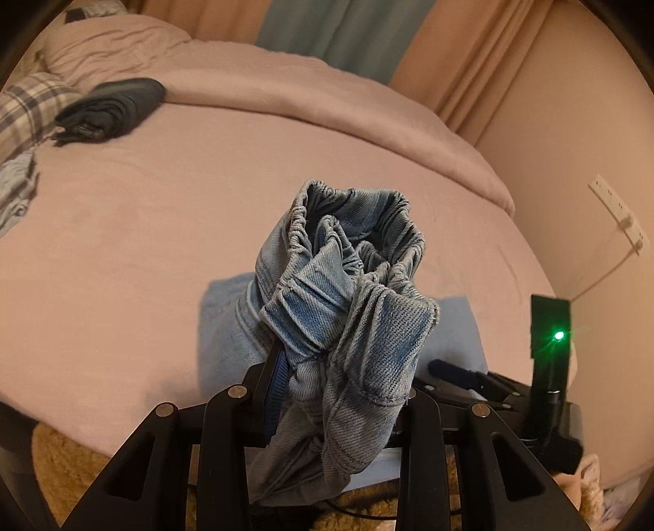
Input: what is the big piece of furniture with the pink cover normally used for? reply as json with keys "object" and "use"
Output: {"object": "bed", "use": "sleeping and resting"}
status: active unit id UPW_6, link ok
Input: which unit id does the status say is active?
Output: it's UPW_6
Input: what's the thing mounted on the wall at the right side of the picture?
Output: it's a white power strip with something plugged into it.
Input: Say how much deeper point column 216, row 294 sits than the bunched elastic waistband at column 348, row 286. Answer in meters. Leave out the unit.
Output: 0.115
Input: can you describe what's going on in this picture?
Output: a black gripper is holding up a bunched blue denim garment in front of a bed with pink bedding, with a few folded clothes off to the left and curtains behind.
